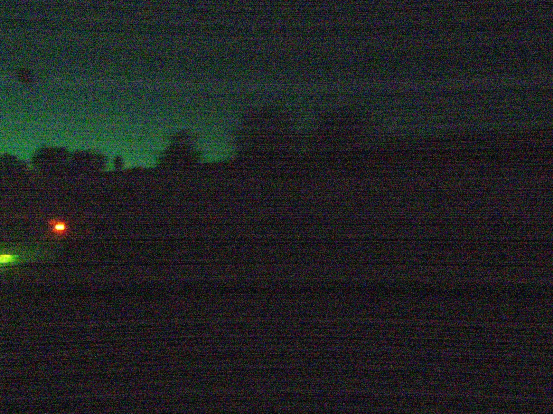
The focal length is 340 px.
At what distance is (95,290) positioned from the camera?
6902 mm

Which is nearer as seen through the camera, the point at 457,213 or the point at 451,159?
the point at 457,213

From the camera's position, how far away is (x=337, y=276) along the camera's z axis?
8446mm

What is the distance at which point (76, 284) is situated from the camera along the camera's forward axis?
24.8 ft

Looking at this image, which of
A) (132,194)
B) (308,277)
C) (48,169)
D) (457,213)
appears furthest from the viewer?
(48,169)

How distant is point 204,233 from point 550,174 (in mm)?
14616

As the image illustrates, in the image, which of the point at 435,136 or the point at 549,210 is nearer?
the point at 549,210

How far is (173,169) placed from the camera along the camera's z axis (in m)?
23.6

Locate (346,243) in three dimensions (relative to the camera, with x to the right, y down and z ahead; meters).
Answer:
(2.71, 1.35, 13.09)

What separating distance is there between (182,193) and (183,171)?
84.6 inches

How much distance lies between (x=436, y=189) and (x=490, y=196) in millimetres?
2545

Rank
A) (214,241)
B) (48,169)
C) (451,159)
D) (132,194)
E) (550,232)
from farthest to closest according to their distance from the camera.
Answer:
(48,169) → (132,194) → (451,159) → (214,241) → (550,232)

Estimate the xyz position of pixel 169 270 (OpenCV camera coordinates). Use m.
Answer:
(-3.00, 1.71, 9.52)

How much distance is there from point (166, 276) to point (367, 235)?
7772 millimetres

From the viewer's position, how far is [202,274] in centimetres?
897

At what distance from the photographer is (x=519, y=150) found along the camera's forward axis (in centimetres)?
2144

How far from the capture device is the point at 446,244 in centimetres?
1108

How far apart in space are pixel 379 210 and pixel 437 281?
6045 millimetres

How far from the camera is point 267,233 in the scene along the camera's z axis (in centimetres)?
1559

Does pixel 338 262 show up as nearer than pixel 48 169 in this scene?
Yes

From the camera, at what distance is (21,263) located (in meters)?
5.94

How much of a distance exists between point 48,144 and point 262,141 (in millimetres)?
36497

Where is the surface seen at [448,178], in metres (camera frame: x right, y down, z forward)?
(7.65, -1.21, 15.00)
